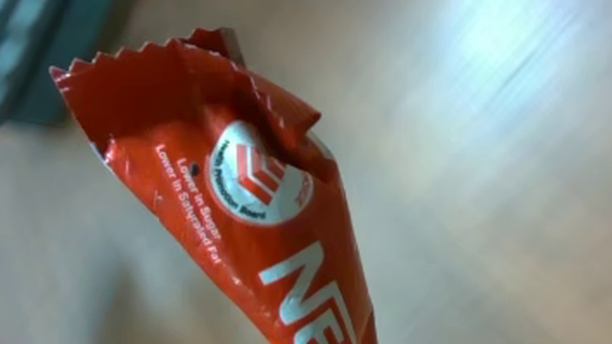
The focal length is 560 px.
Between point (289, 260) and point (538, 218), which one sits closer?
point (289, 260)

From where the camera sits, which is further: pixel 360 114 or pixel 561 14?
pixel 360 114

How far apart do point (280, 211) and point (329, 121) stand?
192 mm

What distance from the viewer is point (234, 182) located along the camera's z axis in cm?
7.9

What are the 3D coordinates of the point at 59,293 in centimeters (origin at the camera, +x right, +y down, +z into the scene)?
(-17.0, 8.4, 39.1)

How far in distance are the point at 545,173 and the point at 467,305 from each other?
2.27 inches

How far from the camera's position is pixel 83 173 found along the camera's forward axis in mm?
393

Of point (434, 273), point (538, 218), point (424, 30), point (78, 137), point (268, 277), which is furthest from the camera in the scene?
point (78, 137)

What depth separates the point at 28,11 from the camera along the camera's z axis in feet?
1.213

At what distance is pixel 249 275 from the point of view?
77 millimetres

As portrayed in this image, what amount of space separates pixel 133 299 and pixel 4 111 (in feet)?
0.569

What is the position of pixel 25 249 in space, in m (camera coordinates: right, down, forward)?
(-0.211, 0.059, 0.429)

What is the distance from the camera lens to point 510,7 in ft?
0.729

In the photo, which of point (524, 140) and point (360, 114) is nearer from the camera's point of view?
point (524, 140)

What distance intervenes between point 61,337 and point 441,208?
0.943ft

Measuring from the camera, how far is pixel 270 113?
86mm

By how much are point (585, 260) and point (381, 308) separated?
0.084 m

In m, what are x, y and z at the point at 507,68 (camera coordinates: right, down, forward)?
(0.079, -0.041, 0.218)

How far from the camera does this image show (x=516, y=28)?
0.219 m

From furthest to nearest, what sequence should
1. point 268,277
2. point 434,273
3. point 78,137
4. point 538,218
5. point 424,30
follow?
point 78,137
point 424,30
point 434,273
point 538,218
point 268,277

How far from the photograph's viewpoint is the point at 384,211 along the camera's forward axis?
0.241 m

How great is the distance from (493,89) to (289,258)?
0.168 m

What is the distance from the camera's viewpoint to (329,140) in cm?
26.6
